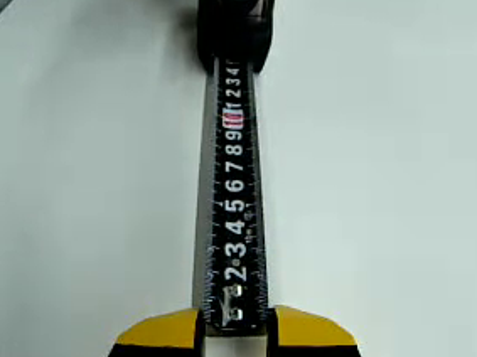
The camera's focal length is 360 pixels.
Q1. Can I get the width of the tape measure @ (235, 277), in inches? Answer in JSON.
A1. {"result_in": 0.9}

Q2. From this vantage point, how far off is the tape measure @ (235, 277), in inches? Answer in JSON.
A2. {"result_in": 4.9}

